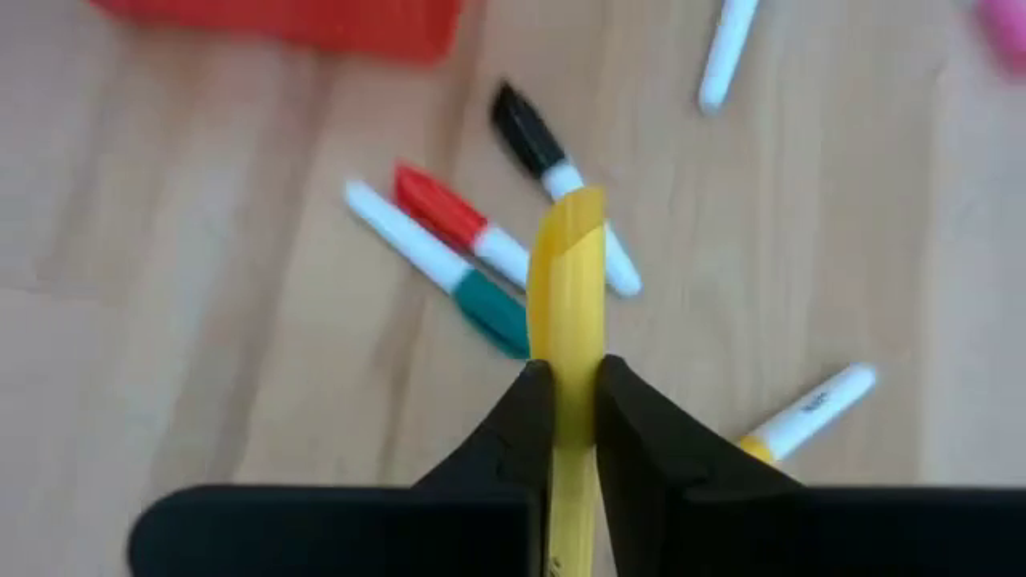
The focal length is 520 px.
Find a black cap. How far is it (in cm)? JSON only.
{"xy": [529, 138], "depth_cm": 18.0}
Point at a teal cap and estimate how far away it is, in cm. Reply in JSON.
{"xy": [492, 311], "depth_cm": 17.1}
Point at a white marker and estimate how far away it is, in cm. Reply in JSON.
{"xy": [728, 42], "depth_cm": 19.7}
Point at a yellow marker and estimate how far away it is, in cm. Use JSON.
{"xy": [568, 257], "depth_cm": 9.8}
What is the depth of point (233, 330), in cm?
17.0
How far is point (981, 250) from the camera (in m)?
0.203
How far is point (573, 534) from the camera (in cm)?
10.0
